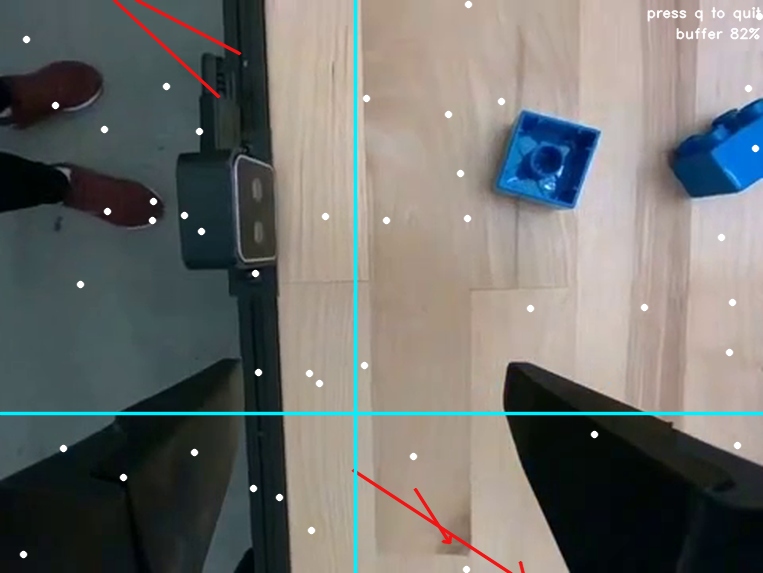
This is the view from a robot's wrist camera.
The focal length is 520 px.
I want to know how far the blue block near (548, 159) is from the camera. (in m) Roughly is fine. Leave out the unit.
0.21
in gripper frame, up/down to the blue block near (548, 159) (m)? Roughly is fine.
up: 0.03
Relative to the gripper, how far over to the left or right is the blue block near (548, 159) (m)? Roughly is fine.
right: 0.08
